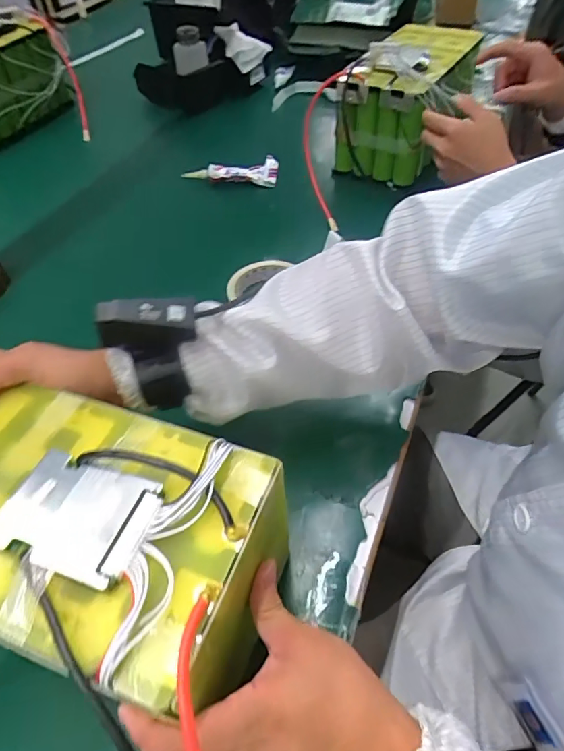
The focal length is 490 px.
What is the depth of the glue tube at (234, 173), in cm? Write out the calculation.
Edges: (182, 174), (278, 173)
True span: about 16.3 cm
Apparent span = sqrt((278 - 182)^2 + (174 - 173)^2) = 96 px
Distance = focal length * true span / apparent span = 490 * 16.3 / 96 = 83.2 cm
